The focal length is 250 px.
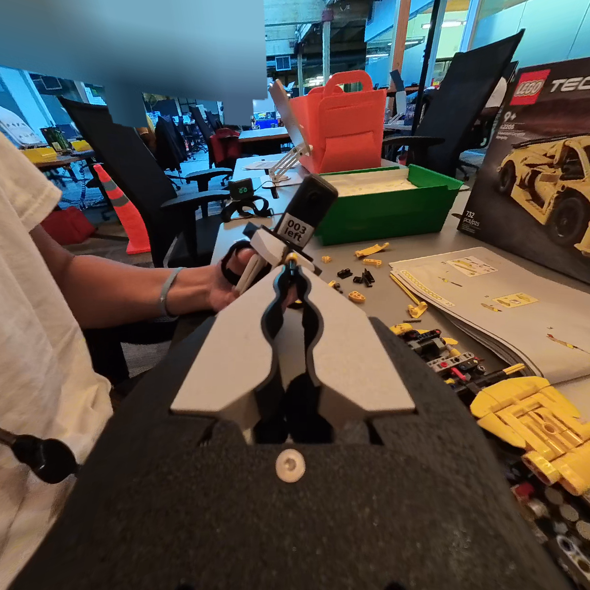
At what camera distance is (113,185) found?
186.0cm

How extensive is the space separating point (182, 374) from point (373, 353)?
5.9 cm

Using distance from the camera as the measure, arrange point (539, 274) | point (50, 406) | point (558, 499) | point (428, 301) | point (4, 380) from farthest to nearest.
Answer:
point (539, 274), point (428, 301), point (50, 406), point (4, 380), point (558, 499)

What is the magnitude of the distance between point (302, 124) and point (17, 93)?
646.0 centimetres

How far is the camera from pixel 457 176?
10.920 feet

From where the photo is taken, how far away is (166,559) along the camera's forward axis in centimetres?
3.9

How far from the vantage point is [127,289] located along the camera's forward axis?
343 mm

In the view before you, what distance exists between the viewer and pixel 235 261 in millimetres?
238

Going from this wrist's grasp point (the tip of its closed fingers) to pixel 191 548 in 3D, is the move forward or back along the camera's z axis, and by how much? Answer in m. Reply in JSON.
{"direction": "back", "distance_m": 0.112}

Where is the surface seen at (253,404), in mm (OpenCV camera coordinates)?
(-12, 30, 69)

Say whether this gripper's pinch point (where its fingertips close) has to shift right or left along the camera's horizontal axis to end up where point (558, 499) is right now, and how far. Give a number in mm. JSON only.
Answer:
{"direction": "right", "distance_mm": 158}

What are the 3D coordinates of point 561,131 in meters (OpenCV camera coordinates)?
(0.379, -0.233, 0.353)

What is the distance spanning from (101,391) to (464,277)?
20.69 inches

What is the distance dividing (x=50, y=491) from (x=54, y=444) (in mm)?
39

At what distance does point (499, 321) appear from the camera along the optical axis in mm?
298

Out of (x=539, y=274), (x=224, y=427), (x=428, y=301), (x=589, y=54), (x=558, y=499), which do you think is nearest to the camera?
(x=224, y=427)

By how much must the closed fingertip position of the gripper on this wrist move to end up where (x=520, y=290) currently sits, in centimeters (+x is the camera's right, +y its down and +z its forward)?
(32.6, 0.9, 20.5)

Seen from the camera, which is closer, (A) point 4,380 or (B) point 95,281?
(A) point 4,380

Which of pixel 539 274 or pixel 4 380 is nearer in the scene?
pixel 4 380

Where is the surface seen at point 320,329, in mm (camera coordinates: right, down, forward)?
(9, 12, 90)

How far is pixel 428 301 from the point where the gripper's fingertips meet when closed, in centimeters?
27.4

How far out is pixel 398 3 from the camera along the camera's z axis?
3797mm

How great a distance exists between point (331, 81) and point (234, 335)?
3.374 ft

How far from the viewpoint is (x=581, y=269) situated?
0.363m

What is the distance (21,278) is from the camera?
0.225 metres

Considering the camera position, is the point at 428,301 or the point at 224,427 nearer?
the point at 224,427

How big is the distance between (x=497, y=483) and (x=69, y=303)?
460 millimetres
